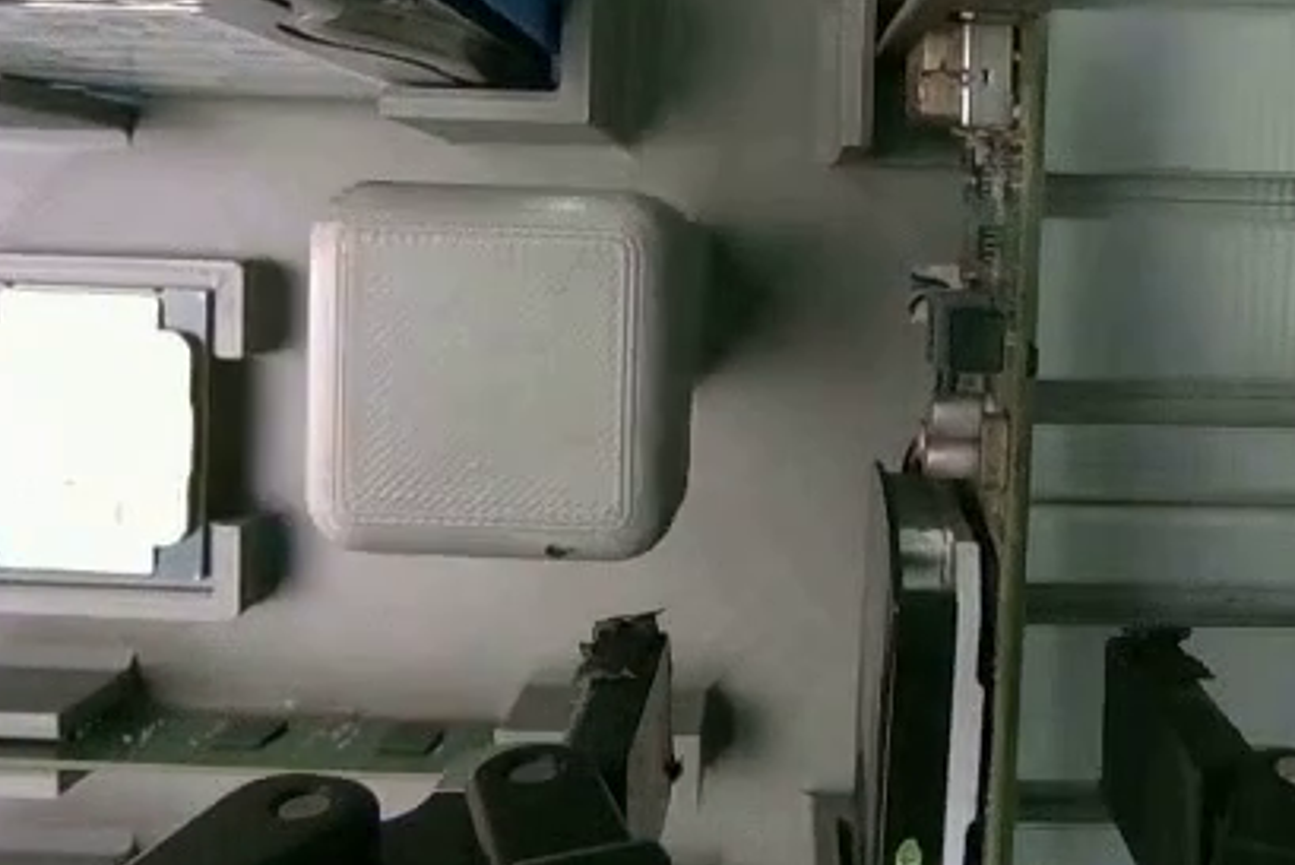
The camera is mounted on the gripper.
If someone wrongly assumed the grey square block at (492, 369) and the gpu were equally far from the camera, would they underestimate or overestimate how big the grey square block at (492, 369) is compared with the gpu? overestimate
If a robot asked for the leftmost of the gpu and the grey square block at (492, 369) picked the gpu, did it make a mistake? yes
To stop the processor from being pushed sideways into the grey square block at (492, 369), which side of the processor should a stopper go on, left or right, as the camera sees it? right
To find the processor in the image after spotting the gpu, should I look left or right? left
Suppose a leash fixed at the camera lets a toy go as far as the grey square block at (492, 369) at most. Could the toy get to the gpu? no
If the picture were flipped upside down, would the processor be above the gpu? no
